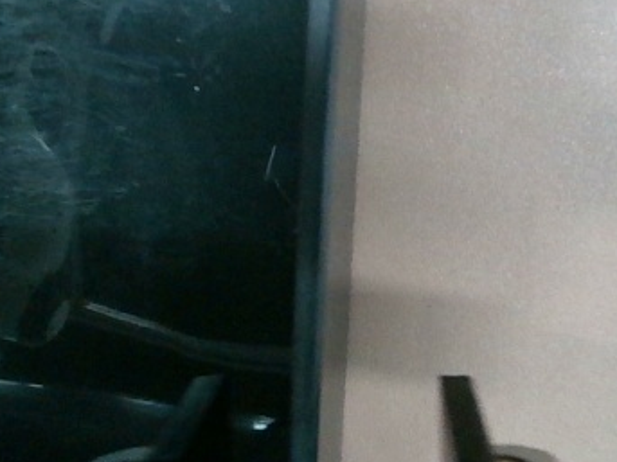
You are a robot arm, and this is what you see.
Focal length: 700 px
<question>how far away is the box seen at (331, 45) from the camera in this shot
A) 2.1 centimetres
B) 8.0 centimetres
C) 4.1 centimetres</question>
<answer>B</answer>
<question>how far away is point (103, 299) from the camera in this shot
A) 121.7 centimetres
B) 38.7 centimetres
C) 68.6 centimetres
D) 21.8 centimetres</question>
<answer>D</answer>
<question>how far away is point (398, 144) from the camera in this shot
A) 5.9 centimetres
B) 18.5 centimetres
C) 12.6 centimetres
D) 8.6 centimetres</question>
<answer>B</answer>
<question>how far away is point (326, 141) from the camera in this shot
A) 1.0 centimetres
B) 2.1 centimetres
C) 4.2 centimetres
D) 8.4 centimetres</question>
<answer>D</answer>
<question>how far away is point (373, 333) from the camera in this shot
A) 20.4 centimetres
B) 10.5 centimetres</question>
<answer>A</answer>
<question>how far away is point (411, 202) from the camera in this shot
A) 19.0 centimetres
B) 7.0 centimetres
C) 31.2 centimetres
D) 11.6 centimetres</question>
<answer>A</answer>
